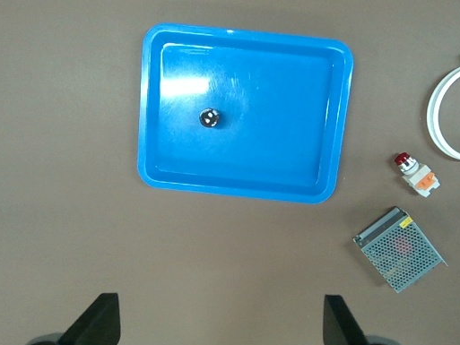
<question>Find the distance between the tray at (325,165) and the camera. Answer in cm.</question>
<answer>58.5 cm</answer>
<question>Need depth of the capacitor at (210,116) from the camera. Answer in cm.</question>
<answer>54.6 cm</answer>
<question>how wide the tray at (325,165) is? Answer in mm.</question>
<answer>333 mm</answer>
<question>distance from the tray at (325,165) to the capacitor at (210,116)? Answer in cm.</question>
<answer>20.9 cm</answer>
